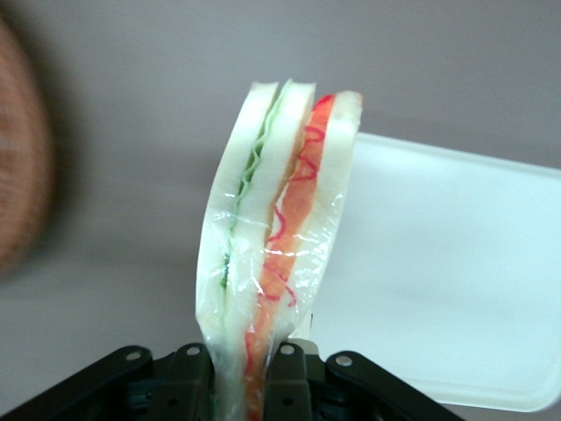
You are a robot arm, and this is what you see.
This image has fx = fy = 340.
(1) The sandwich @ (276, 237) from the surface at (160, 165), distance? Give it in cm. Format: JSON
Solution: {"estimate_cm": 20.9}
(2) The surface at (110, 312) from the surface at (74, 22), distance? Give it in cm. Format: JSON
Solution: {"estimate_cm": 25.8}
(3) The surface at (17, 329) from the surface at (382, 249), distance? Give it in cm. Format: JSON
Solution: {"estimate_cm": 37.1}
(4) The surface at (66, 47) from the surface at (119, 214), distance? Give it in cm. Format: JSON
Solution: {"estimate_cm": 13.9}
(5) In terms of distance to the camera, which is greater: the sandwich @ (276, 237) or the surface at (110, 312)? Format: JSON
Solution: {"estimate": "surface at (110, 312)"}
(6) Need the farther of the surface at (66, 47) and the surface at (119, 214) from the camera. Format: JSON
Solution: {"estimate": "surface at (119, 214)"}
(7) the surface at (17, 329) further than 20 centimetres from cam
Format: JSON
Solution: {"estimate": true}
